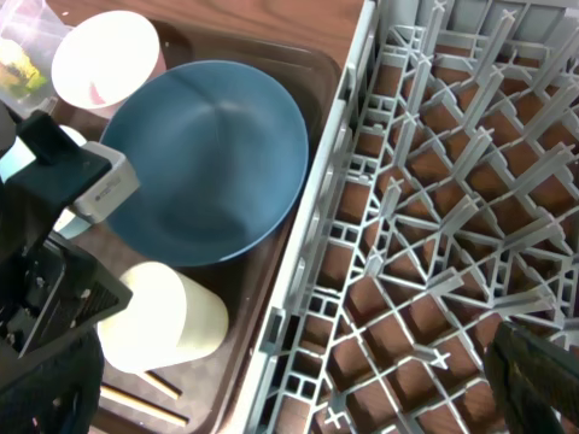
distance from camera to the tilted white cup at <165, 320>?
26.7 centimetres
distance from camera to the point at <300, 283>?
29.9 centimetres
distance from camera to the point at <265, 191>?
37.8 centimetres
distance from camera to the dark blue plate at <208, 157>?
40.4 centimetres
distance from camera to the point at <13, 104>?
43.8 centimetres
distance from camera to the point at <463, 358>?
31.7 centimetres
